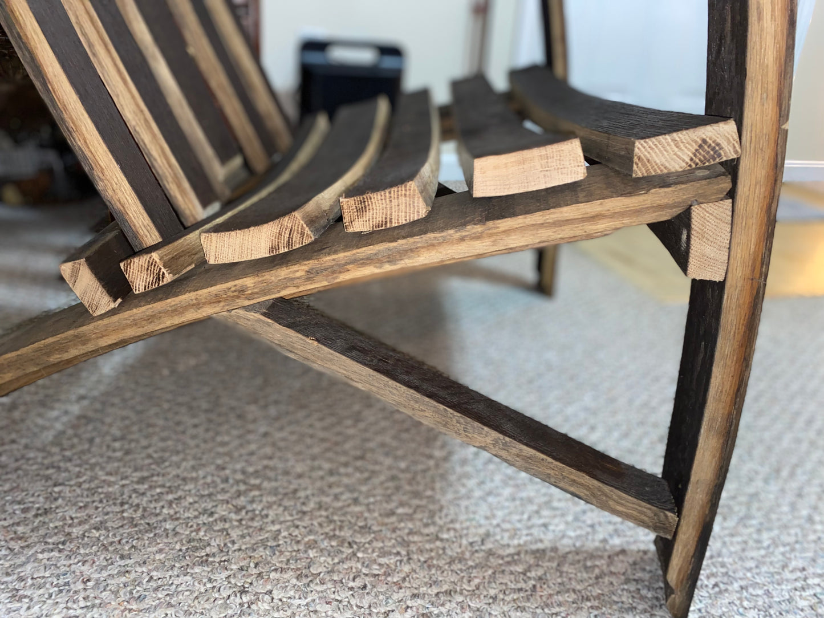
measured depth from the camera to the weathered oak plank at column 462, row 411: 25.8 inches
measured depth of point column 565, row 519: 30.2 inches
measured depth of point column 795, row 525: 30.5 inches
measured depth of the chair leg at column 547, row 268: 46.7 inches
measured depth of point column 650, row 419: 35.7 inches
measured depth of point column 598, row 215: 23.9 inches
